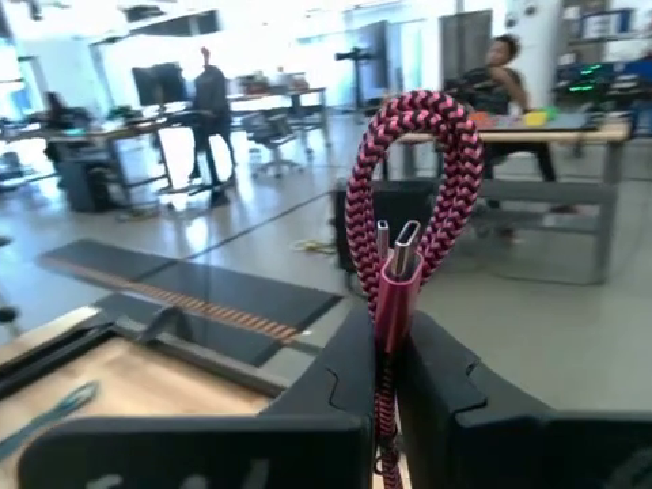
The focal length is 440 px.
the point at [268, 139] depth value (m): 5.22
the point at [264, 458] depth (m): 0.04
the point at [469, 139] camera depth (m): 0.08
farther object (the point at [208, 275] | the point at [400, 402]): point at [208, 275]
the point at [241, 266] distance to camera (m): 2.93
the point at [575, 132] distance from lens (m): 2.38
